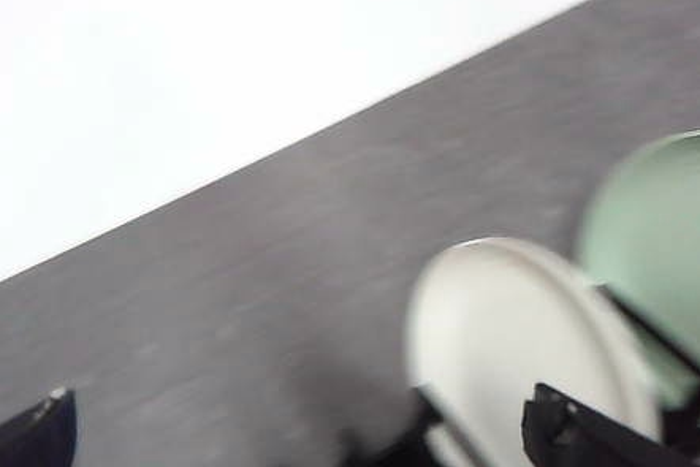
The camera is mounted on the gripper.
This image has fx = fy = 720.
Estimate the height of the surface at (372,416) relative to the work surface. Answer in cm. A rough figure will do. 0 cm
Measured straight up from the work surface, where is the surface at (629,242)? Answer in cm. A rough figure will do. 7 cm
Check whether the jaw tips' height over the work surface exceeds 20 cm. yep
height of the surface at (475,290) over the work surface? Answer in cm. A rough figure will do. 12 cm
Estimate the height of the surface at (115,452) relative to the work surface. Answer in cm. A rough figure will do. 0 cm
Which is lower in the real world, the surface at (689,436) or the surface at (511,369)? the surface at (689,436)
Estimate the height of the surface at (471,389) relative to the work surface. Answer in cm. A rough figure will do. 6 cm
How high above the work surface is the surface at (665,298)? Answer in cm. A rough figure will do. 5 cm
